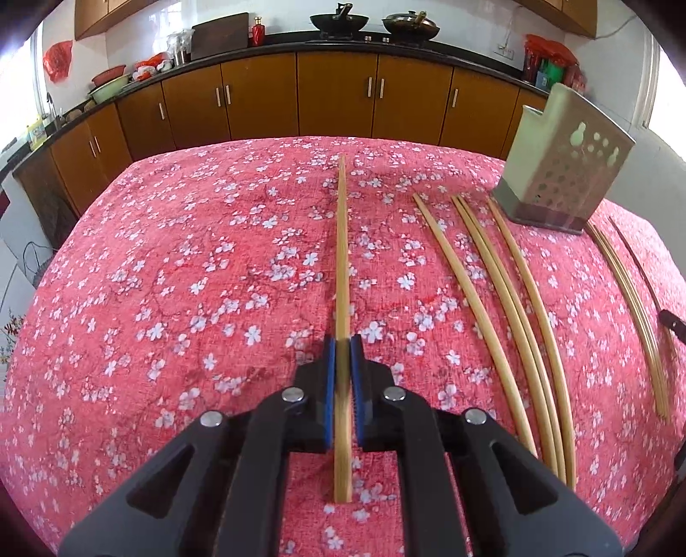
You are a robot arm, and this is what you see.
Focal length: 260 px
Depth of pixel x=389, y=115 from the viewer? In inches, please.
Pixel x=389, y=115 sits about 44.4 inches away.
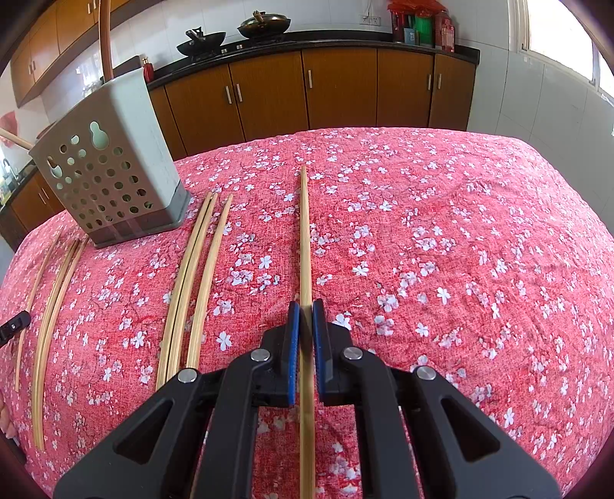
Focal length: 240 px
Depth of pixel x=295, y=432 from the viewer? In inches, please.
Pixel x=295, y=432 sits about 3.4 inches away.
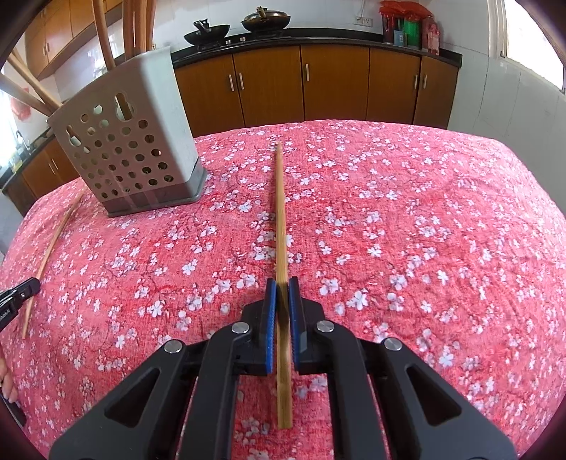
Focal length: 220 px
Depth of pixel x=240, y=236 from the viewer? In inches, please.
Pixel x=240, y=236 sits about 6.3 inches away.
